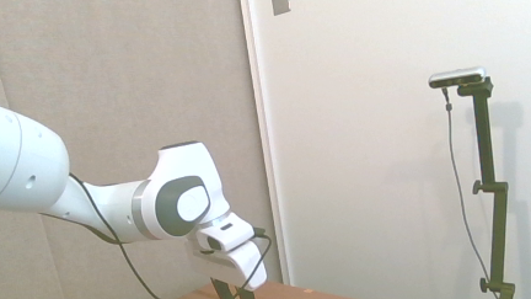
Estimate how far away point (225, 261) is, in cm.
82.9
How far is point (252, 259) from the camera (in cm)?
79.2
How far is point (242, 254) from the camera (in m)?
0.79
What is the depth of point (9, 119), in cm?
50.4
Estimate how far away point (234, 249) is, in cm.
78.8
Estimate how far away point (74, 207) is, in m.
0.69
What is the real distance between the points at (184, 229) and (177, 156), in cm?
11.7
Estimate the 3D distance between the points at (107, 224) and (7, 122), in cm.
26.4
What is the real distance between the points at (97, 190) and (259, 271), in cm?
28.0
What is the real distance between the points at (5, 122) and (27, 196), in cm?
7.9
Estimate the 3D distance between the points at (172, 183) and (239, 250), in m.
0.15
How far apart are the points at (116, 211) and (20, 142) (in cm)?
23.5
